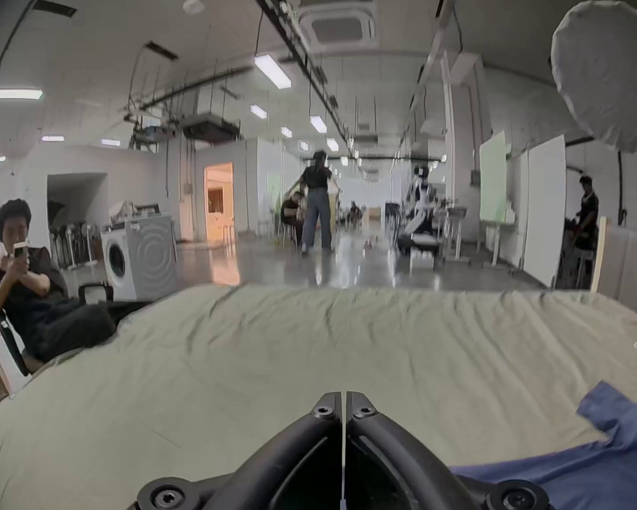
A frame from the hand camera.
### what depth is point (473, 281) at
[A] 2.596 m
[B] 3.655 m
A

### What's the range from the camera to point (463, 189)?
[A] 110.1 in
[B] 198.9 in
B

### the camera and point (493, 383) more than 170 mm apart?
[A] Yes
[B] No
A

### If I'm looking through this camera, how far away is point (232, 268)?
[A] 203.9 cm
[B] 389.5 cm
B

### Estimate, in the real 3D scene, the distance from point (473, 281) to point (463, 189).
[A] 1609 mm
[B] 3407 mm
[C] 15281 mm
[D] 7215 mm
B

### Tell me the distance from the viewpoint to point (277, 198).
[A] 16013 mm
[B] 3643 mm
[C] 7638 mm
C

